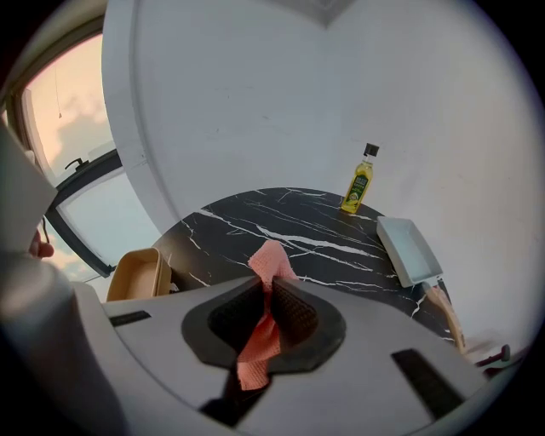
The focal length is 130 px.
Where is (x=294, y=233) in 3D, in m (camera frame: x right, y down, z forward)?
(0.057, 0.046, 0.311)

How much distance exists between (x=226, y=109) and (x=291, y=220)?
538 mm

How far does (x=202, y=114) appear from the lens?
0.410m

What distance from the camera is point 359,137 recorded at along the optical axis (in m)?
0.543

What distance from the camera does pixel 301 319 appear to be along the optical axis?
2.54 inches

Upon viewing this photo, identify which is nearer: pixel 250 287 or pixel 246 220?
pixel 250 287

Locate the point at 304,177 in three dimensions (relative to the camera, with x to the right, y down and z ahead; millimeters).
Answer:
(245, -273, 901)

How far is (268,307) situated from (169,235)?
333 mm

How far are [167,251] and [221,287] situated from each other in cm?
28.0

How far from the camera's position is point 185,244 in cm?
27.3

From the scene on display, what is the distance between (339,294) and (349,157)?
799mm

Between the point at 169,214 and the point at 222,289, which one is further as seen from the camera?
the point at 169,214

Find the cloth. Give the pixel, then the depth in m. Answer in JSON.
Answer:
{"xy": [271, 261], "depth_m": 0.108}

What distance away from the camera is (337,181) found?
0.764 m

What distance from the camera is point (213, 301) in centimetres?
6.0

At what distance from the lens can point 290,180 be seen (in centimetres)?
85.4

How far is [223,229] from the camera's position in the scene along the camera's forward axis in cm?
31.5

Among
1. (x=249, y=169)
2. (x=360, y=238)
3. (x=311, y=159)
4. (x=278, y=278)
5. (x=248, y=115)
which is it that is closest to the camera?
(x=278, y=278)
